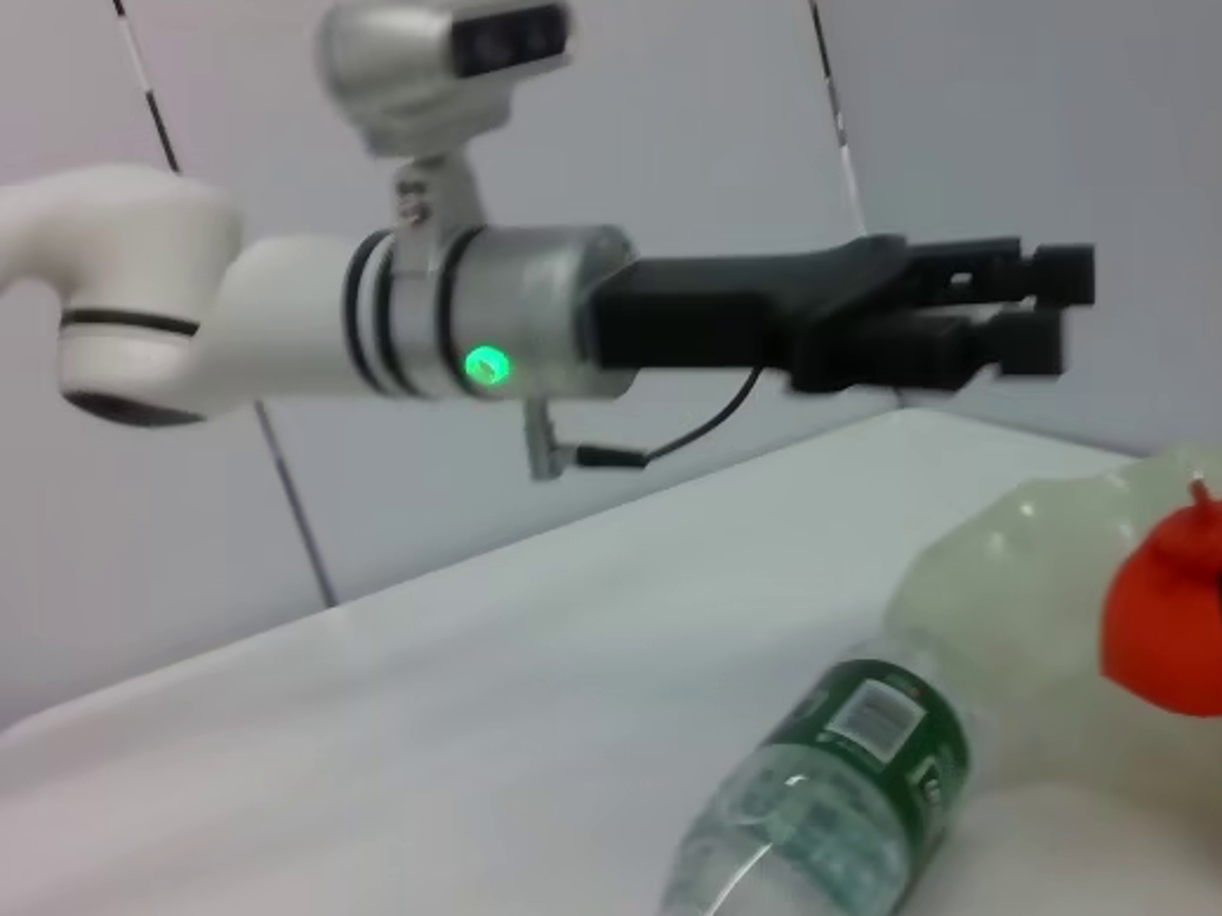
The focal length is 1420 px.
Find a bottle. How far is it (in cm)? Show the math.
Location: (797, 863)
Edge pixels: (718, 792), (898, 904)
Size in the image = sqrt((898 - 718)**2 + (904 - 792)**2) = 212 px
True size ~ 6.0 cm
Distance from the camera = focal length * true size / size in the image = 1420 * 6.0 / 212 = 40.2 cm
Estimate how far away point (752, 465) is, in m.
0.94
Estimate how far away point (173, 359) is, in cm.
48.9
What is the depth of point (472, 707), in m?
0.66
